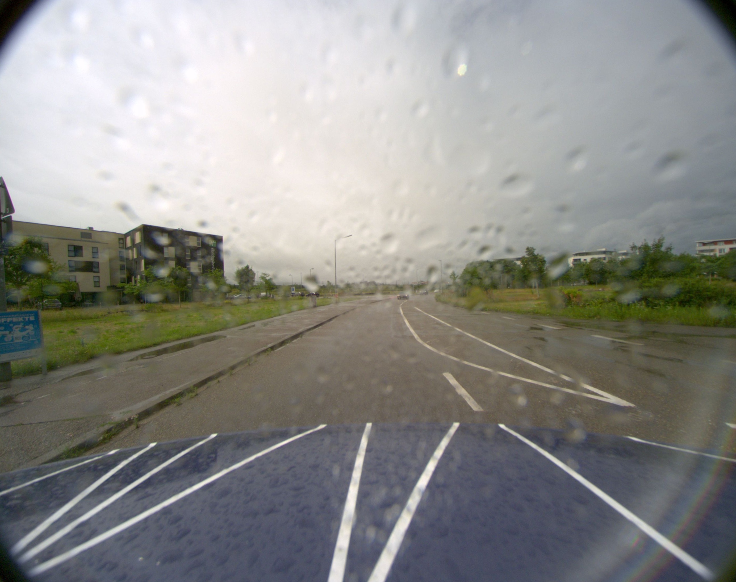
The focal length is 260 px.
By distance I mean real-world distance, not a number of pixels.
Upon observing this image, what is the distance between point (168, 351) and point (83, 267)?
224 feet

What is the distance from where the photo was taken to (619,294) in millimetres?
13943

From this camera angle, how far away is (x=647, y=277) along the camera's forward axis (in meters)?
13.7

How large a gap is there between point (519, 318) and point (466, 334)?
8.68m

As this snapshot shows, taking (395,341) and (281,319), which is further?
(281,319)

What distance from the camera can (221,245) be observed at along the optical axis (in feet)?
213

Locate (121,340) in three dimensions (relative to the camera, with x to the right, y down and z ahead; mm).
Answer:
(-8599, 1631, 8983)

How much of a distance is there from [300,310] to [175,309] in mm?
15022

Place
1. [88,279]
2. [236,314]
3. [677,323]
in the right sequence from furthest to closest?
[88,279], [236,314], [677,323]

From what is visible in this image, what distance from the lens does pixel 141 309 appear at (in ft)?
81.3

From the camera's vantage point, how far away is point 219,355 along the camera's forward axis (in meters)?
6.87

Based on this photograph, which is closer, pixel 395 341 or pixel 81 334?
pixel 395 341

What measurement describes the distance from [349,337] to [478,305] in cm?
1727

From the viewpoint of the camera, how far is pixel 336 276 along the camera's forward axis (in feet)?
113

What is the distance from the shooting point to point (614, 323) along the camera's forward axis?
12.3 metres

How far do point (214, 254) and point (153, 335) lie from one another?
2436 inches

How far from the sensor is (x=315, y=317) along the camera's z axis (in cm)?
1611

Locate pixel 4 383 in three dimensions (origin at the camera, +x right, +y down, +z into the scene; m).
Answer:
(-6.58, 1.61, 4.66)

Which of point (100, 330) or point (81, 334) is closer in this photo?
point (81, 334)

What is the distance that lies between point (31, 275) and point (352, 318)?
19673mm

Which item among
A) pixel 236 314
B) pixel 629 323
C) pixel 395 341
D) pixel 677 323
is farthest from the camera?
pixel 236 314

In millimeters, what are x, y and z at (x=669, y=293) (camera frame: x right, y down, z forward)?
(14355, -20, 12383)

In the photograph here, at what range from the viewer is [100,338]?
975 centimetres
